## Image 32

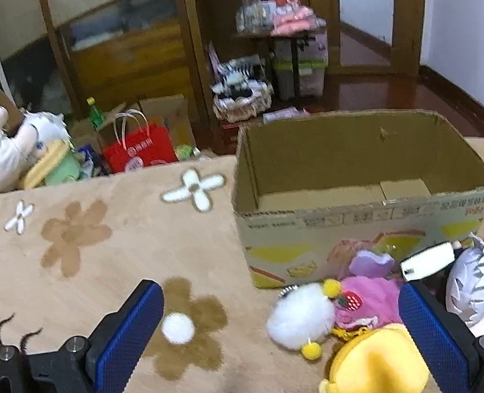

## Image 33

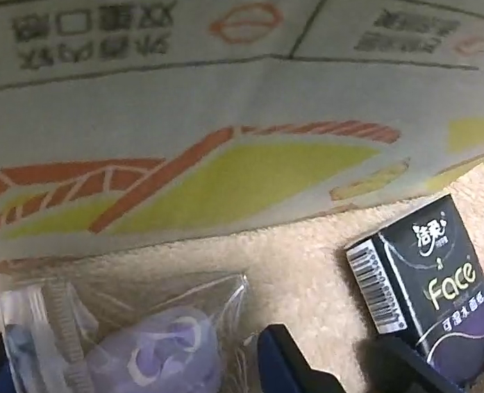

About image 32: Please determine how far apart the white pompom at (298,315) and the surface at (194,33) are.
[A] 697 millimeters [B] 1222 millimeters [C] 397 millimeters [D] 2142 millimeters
[B] 1222 millimeters
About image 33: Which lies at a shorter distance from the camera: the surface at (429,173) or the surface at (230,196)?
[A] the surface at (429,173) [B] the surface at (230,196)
[B] the surface at (230,196)
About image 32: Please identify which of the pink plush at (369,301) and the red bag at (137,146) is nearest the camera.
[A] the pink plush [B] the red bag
[A] the pink plush
